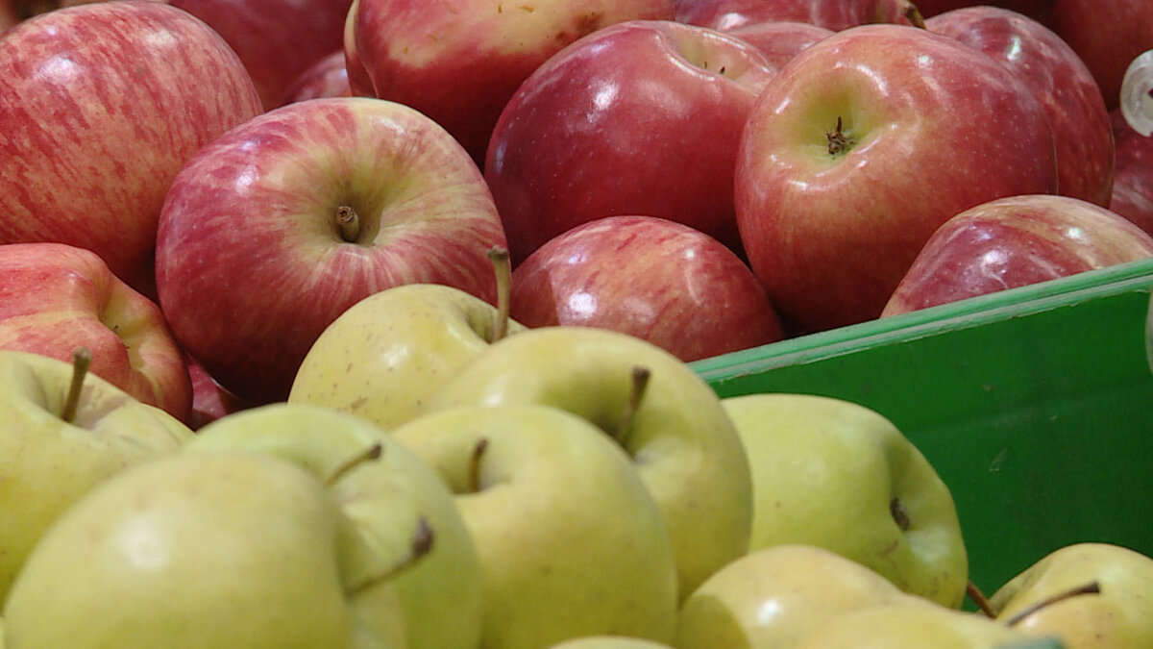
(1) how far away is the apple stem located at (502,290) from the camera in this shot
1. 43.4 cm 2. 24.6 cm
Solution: 1
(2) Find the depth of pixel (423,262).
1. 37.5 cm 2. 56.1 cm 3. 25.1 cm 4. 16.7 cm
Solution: 2
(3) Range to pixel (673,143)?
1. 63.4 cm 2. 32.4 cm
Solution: 1
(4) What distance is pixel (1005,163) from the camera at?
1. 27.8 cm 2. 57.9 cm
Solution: 2
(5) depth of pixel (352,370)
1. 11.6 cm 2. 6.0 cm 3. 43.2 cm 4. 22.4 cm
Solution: 3
